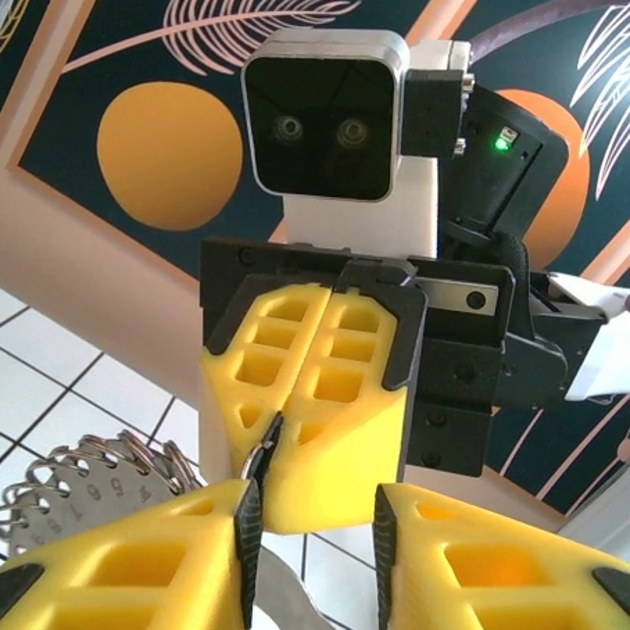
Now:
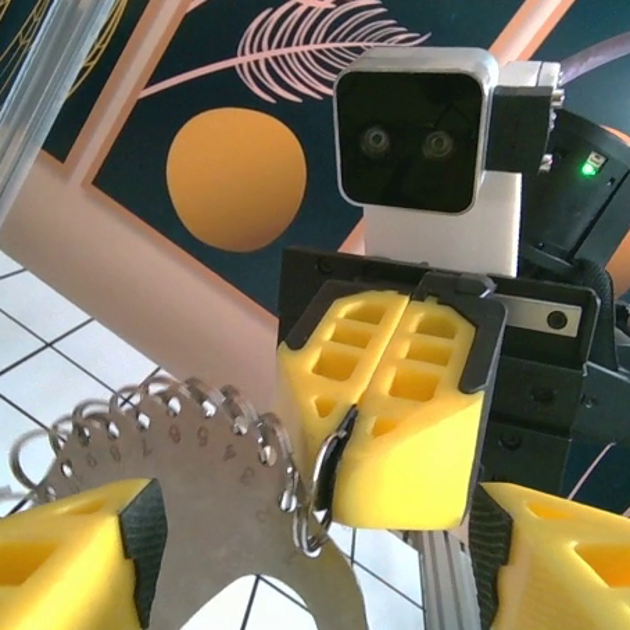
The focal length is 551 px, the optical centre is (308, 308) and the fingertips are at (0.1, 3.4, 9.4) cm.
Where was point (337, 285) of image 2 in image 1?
[259, 279]
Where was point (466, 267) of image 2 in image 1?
[388, 251]
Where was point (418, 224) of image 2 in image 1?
[338, 210]
